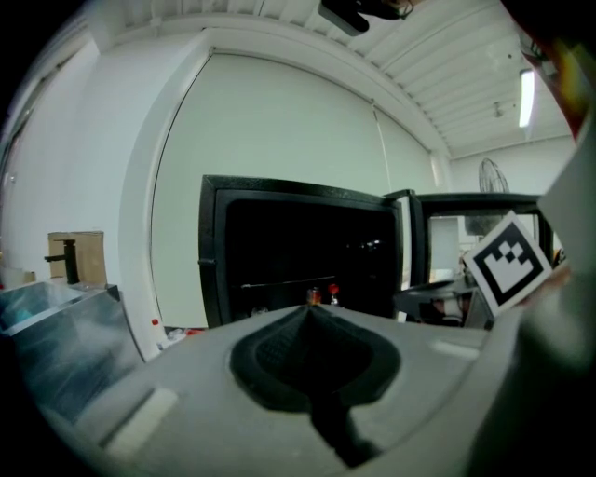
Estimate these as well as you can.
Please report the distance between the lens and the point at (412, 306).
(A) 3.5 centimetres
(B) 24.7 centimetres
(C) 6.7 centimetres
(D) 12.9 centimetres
D
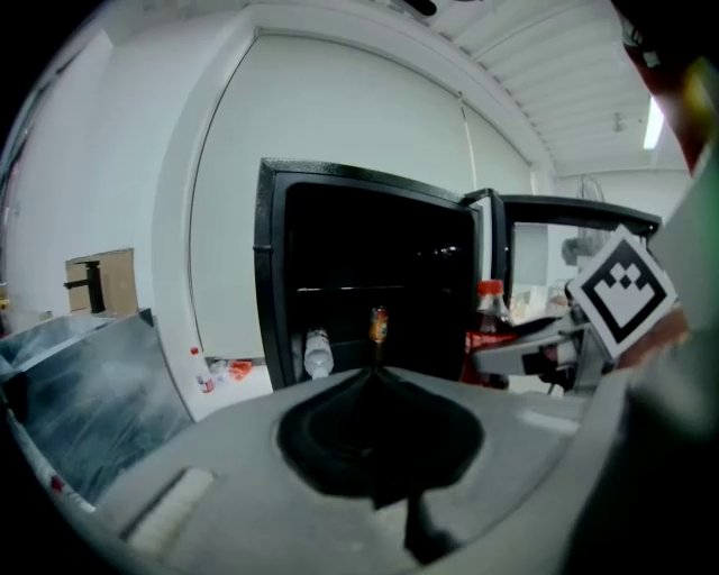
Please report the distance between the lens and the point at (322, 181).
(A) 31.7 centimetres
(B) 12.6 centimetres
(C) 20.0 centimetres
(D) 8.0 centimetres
C
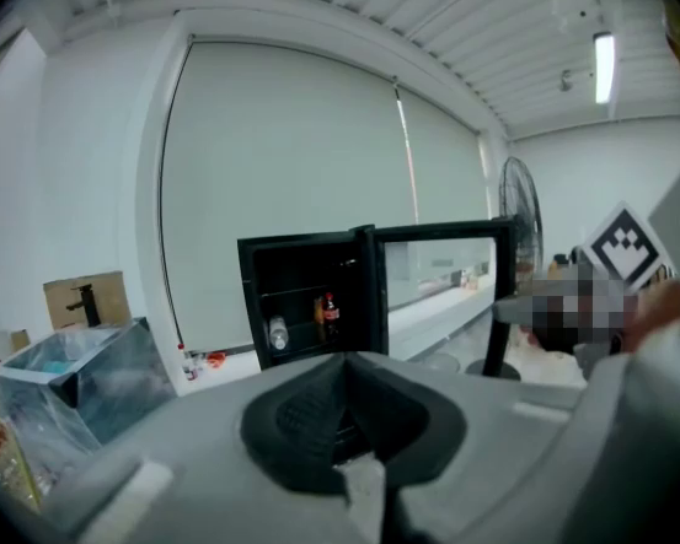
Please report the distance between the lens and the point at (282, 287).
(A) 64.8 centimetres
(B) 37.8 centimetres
A
